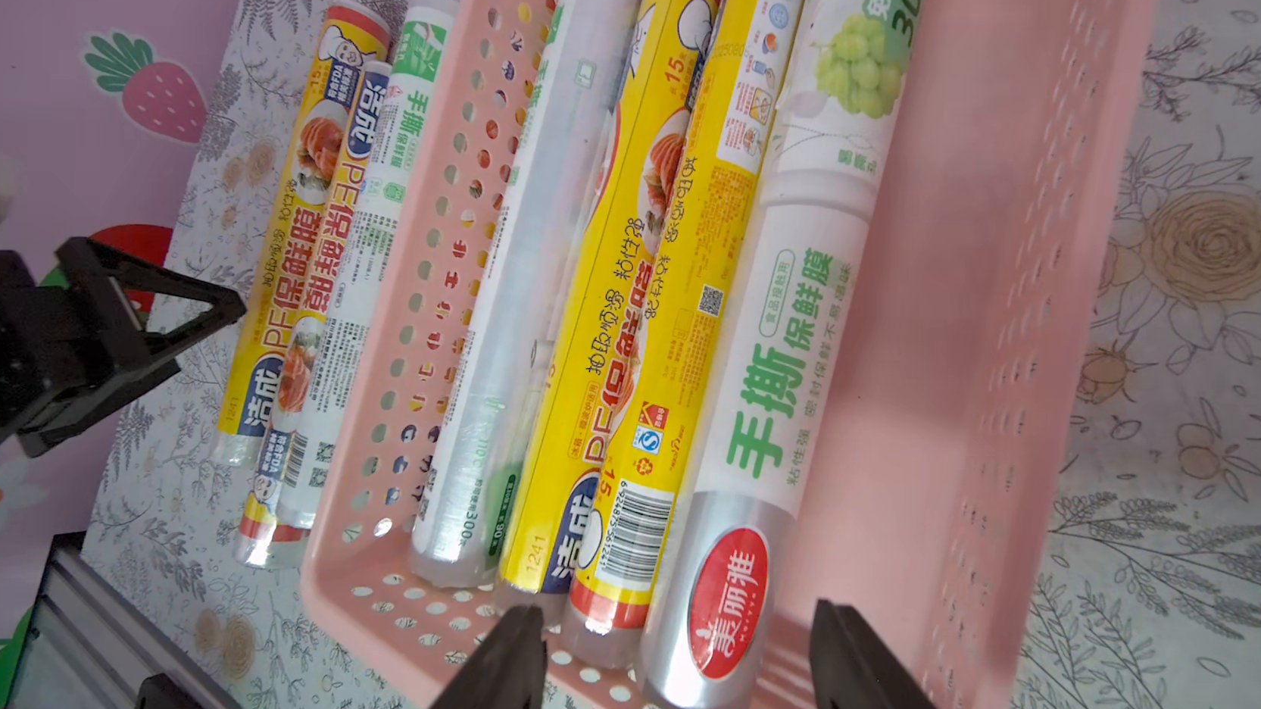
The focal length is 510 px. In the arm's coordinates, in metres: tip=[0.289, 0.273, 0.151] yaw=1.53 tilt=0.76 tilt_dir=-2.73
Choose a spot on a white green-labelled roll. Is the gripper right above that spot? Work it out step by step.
White green-labelled roll: pixel (457, 543)
Going straight down, the gripper lands at: (782, 557)
Offset right in the picture ≈ -0.154 m
Offset up in the picture ≈ -0.004 m
Picture right, in the arm's axes = (cos(yaw), sin(yaw)) = (cos(1.53), sin(1.53)) = (0.041, 0.999)
Picture up, in the arm's axes = (-sin(yaw), cos(yaw)) = (-0.999, 0.041)
Move = offset right · picture right + offset up · picture up = -0.154 · (0.041, 0.999) + (-0.004) · (-0.999, 0.041) = (-0.002, -0.154) m
Target = tip + move = (0.289, 0.273) + (-0.002, -0.154) = (0.287, 0.119) m
Distance to move = √((-0.002)² + (-0.154)²) = 0.154 m
Lined up (within 0.02 m)? 0.154 ≥ 0.02, so no
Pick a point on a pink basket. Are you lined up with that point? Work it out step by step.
Pink basket: pixel (941, 445)
Going straight down, the gripper lands at: (782, 557)
Offset right in the picture ≈ 0.059 m
Offset up in the picture ≈ 0.039 m
Picture right, in the arm's axes = (cos(yaw), sin(yaw)) = (cos(1.53), sin(1.53)) = (0.041, 0.999)
Picture up, in the arm's axes = (-sin(yaw), cos(yaw)) = (-0.999, 0.041)
Move = offset right · picture right + offset up · picture up = 0.059 · (0.041, 0.999) + 0.039 · (-0.999, 0.041) = (-0.037, 0.061) m
Target = tip + move = (0.289, 0.273) + (-0.037, 0.061) = (0.252, 0.334) m
Distance to move = √((-0.037)² + 0.061²) = 0.071 m
Lined up (within 0.02 m)? 0.071 ≥ 0.02, so no
